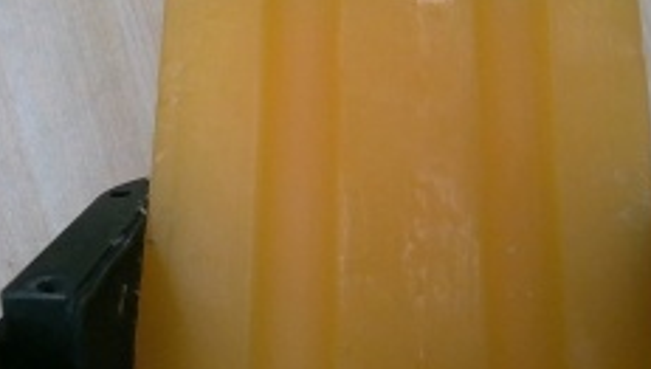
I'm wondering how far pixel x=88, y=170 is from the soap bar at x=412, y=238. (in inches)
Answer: That's roughly 4.7 in.
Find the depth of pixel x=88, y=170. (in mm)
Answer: Looks like 167 mm.
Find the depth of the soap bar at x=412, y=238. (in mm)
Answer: Approximately 77 mm.
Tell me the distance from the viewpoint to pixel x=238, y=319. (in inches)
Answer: Estimated at 3.0 in.
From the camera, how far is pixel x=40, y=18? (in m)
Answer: 0.171 m or so.
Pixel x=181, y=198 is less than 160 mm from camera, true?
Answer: Yes
